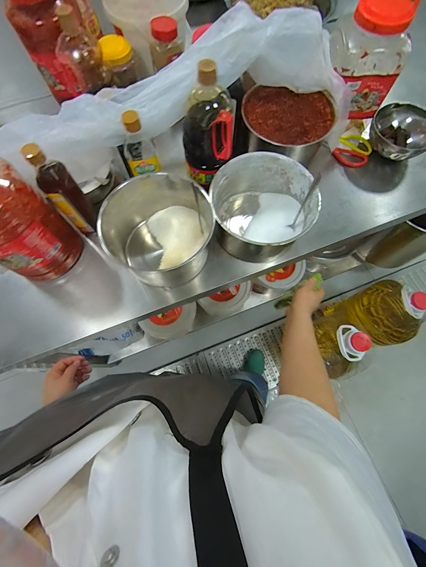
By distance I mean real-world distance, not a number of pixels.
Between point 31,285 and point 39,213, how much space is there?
21.3 centimetres

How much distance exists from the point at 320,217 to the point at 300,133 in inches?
9.31

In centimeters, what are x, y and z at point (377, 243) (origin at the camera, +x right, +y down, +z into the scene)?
(77.0, -18.6, 118.1)

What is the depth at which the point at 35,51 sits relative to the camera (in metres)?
0.61

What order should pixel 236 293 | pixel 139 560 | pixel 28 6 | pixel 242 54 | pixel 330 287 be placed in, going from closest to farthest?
1. pixel 139 560
2. pixel 242 54
3. pixel 28 6
4. pixel 236 293
5. pixel 330 287

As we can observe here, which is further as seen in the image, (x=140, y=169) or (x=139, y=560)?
(x=140, y=169)

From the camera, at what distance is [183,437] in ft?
0.61

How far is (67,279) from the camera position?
0.62 meters

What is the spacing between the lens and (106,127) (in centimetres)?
49.1

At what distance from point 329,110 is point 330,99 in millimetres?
28

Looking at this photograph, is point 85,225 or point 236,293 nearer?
point 85,225

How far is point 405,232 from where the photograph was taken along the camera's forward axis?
109.8cm

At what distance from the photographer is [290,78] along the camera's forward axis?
0.60 meters

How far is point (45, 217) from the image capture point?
1.696ft

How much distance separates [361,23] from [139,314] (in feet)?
2.68

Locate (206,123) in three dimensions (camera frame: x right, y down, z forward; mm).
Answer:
(-13, -307, 483)

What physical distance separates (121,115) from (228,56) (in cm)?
24.4

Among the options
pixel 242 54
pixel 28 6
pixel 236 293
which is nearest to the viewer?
pixel 242 54

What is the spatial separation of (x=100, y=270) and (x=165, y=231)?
0.19 metres

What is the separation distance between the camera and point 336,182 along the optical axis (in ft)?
2.35

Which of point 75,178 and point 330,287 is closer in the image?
point 75,178

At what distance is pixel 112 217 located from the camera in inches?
22.63

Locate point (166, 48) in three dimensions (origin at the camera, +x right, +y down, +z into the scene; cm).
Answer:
(-11.7, -59.6, 64.0)
